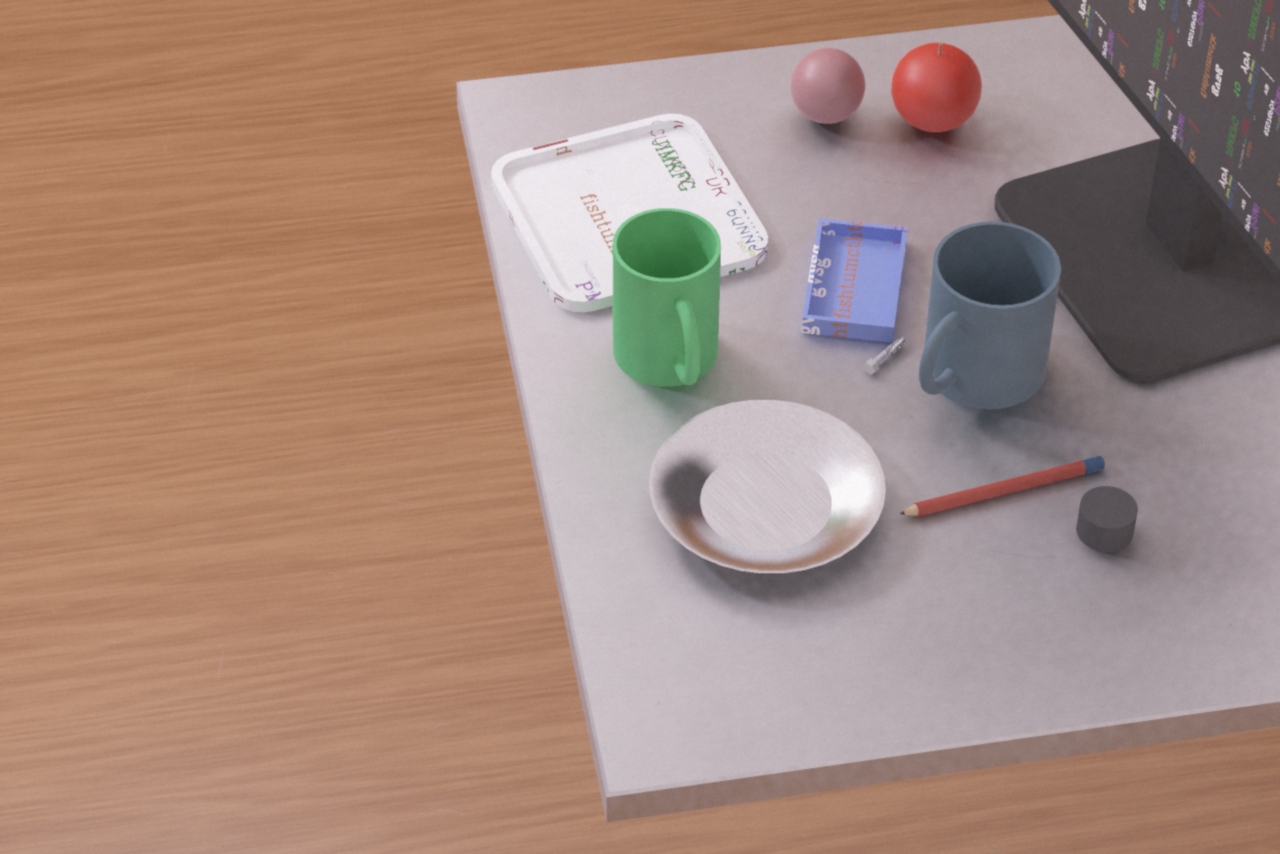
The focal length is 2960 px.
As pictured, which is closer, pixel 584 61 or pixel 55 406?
pixel 55 406

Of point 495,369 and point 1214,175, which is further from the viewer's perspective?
point 495,369

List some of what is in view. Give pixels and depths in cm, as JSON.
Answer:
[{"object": "mug", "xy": [987, 336], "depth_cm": 198.8}, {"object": "ball", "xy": [827, 85], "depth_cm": 220.6}]

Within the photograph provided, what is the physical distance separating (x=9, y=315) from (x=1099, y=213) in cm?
141.8

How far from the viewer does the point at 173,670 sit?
282.2 centimetres

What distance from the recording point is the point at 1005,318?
6.481 feet

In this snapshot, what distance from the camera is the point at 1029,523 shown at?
1.965 m

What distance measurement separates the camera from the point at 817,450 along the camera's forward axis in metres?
1.997

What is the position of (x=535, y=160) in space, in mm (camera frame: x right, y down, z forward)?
(-78, -199, 2211)

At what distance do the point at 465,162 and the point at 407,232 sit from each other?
0.131 meters

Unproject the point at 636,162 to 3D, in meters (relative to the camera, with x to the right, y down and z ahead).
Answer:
(-0.003, -0.198, 2.211)

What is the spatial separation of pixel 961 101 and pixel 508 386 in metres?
0.982

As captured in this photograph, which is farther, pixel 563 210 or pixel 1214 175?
pixel 563 210

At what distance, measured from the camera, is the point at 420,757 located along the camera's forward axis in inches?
108.29

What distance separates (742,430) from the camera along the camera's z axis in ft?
6.583

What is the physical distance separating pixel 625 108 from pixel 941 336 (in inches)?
15.74

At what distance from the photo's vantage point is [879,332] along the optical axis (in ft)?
6.817

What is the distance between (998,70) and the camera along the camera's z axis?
7.518 ft
